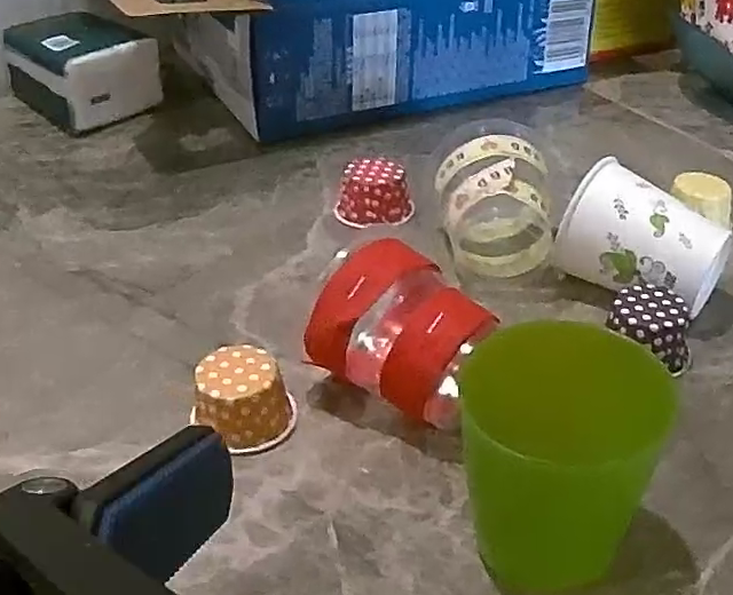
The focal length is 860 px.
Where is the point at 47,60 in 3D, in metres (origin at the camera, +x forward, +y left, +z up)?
(0.635, 0.261, 0.183)

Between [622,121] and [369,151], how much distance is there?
209 millimetres

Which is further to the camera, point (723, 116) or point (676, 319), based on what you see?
point (723, 116)

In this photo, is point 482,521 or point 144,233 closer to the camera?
point 482,521

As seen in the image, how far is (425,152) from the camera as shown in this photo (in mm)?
610

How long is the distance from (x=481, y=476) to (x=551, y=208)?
215 millimetres

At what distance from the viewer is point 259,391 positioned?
0.360m

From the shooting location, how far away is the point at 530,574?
0.973ft

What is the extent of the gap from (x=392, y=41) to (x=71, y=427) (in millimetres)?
378

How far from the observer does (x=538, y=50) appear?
2.247 feet

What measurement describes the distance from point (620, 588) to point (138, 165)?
1.468 feet

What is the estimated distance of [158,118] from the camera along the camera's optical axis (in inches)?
26.19

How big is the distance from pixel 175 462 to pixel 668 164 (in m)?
0.545

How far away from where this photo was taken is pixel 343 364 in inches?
14.52

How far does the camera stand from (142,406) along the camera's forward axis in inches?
15.46

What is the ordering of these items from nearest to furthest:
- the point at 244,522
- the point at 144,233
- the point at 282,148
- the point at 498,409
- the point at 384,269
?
the point at 498,409, the point at 244,522, the point at 384,269, the point at 144,233, the point at 282,148

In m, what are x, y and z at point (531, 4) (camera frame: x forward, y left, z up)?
(0.655, -0.130, 0.238)

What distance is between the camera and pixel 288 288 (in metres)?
0.471

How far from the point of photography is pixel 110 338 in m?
0.435

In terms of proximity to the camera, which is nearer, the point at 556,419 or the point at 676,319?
the point at 556,419

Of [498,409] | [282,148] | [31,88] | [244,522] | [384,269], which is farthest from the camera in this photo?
[31,88]

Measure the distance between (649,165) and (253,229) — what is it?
286 millimetres

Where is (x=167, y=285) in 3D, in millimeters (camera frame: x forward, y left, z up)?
(474, 112, 6)
